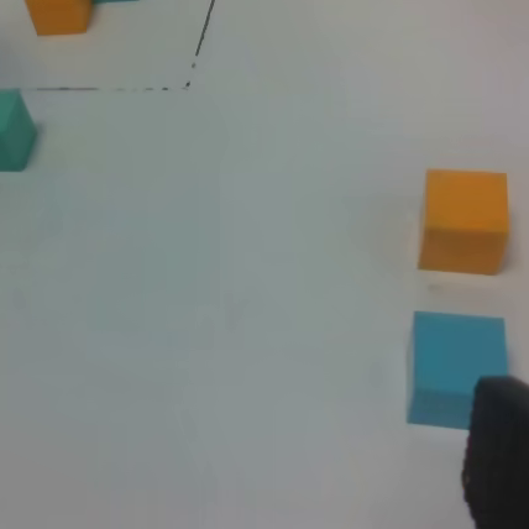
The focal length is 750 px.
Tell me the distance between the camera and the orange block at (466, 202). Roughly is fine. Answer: 37 centimetres
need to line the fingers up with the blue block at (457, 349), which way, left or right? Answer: Right
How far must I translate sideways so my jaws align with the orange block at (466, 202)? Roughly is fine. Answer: 15 centimetres to the right
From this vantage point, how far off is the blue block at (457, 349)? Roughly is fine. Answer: 33 centimetres
